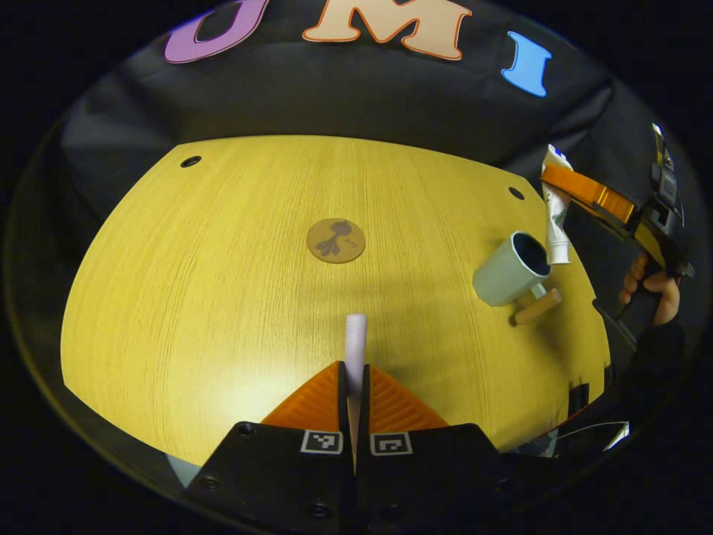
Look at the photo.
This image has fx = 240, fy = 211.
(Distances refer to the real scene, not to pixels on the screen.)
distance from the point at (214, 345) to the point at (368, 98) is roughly 61.9cm
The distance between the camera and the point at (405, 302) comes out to 26.1cm.
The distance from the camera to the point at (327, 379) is 11.7cm.
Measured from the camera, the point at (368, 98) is 43.2cm away.
